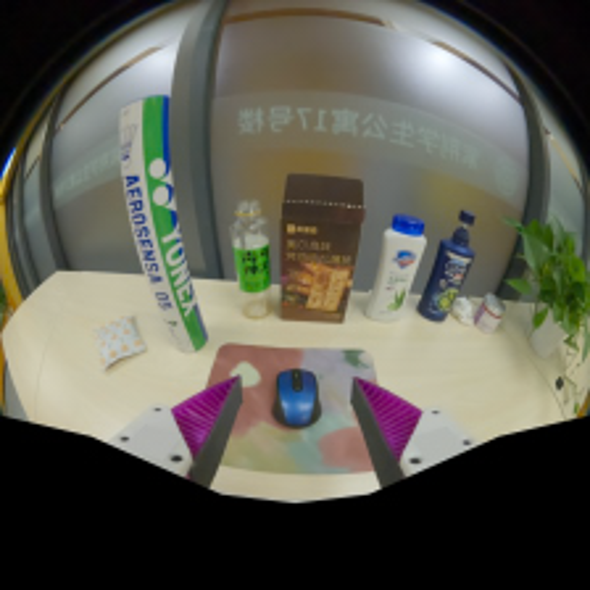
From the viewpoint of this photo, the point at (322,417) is 10.8 in away.
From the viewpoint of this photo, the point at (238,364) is 13.5 in away.
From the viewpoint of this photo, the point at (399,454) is 2.7 in away.
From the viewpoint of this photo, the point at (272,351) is 14.4 in away.
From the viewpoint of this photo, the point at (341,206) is 11.7 in away.
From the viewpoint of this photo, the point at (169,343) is 14.5 in away.
